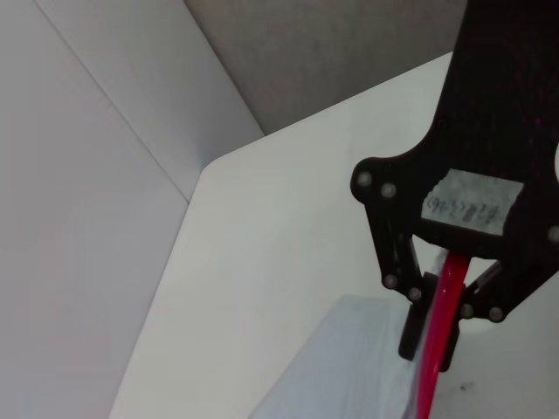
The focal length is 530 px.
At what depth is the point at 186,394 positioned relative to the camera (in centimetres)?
44.8

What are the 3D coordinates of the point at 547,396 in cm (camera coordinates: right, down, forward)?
(14.9, 10.1, 29.2)

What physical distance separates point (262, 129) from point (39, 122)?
57.8 centimetres

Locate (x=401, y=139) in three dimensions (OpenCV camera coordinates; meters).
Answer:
(0.137, -0.078, 0.574)

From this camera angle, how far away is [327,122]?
0.700 meters

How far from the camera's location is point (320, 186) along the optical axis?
0.588 meters

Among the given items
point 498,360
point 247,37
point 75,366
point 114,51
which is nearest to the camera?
point 498,360

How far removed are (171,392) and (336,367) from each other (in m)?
0.158

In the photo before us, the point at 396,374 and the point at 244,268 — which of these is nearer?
the point at 396,374

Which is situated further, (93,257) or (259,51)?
(259,51)

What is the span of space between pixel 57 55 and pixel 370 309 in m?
0.410

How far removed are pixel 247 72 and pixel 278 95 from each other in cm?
7.2

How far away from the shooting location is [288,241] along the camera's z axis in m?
0.540

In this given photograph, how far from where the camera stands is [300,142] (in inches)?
27.38

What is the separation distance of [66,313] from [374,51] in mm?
672

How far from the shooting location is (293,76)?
37.68 inches

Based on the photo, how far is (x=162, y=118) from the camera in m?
0.721

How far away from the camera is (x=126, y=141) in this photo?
2.063ft

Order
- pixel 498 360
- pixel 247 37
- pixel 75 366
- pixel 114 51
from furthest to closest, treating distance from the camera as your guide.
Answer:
pixel 247 37
pixel 114 51
pixel 75 366
pixel 498 360

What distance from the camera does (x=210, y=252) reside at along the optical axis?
1.986ft

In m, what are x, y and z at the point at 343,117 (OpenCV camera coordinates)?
(0.090, -0.122, 0.686)

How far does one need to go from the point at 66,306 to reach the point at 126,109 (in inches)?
10.62
